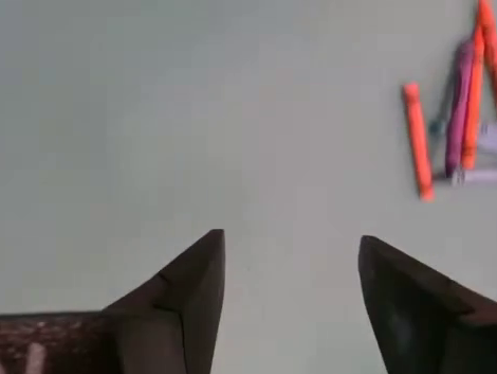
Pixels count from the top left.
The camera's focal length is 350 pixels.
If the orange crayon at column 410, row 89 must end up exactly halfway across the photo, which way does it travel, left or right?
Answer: Left.
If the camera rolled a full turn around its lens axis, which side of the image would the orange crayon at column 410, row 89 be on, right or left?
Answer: Right.
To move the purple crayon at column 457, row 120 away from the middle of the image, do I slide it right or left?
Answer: Right.
